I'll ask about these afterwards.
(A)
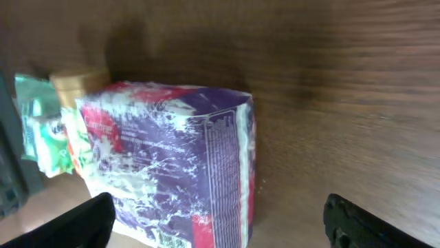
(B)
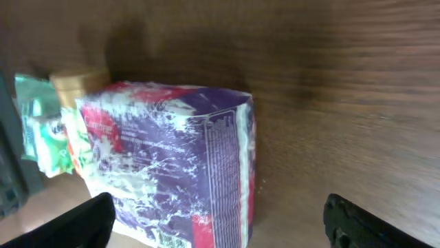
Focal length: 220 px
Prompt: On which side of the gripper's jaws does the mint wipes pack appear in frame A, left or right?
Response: left

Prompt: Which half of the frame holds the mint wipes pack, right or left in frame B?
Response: left

